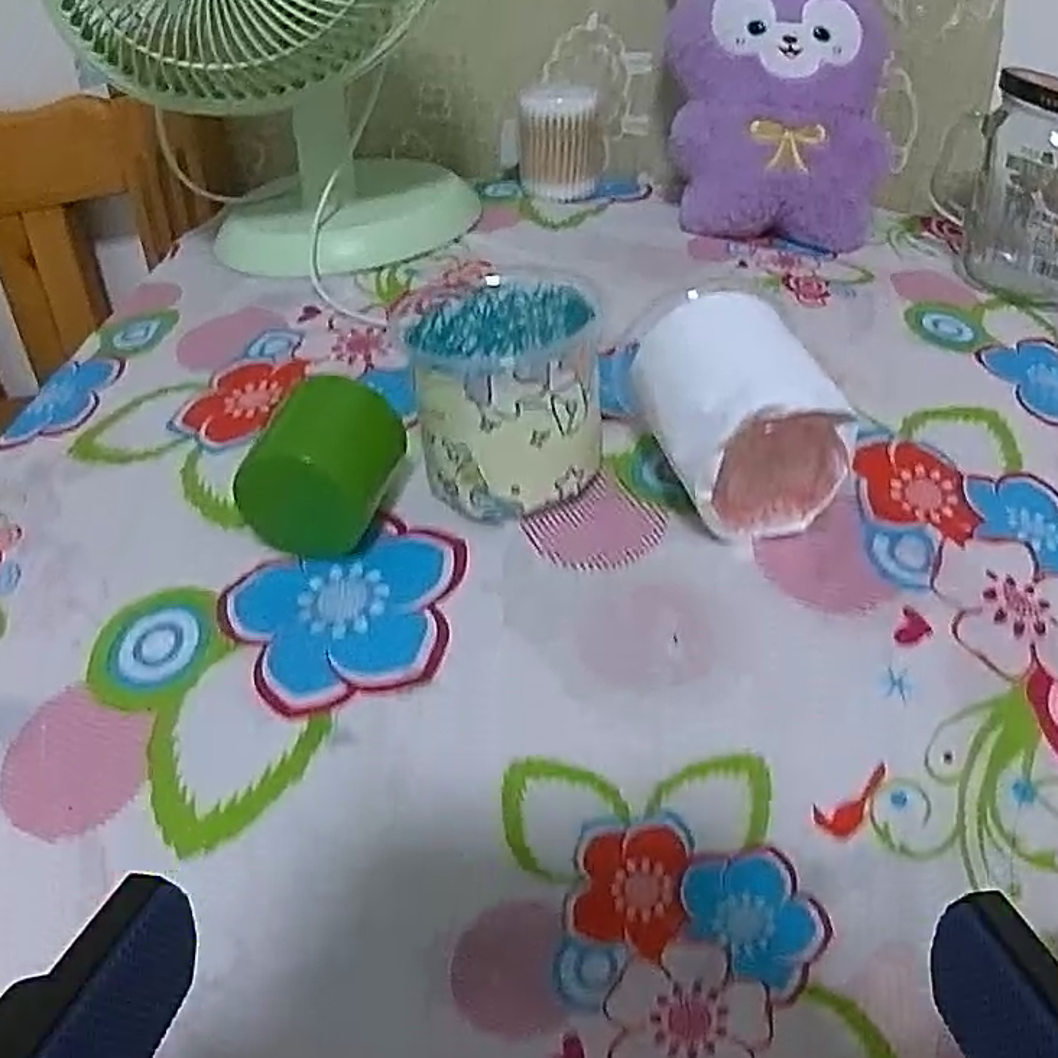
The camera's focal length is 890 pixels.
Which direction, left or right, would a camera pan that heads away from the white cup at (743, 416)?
left
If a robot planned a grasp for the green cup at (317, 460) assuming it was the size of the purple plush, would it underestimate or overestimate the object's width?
overestimate
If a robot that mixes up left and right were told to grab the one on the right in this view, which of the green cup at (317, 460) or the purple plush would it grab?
the green cup
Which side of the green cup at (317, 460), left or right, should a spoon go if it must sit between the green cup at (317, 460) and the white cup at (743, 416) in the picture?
right
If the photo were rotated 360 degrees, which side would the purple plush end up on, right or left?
right
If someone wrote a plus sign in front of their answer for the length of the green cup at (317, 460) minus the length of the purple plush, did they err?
yes
